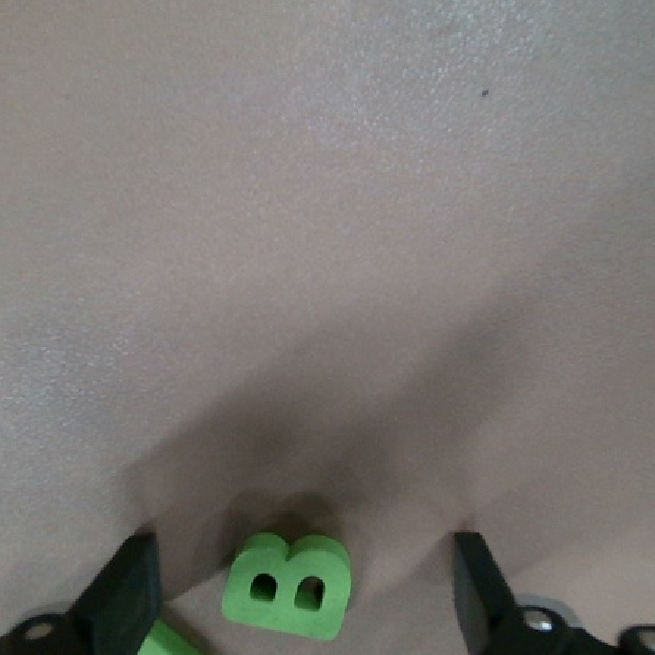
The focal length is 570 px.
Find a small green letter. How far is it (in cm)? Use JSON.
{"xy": [285, 589], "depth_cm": 14.1}
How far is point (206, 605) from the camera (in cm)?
15.2
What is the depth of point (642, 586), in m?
0.152
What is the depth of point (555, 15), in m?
0.126
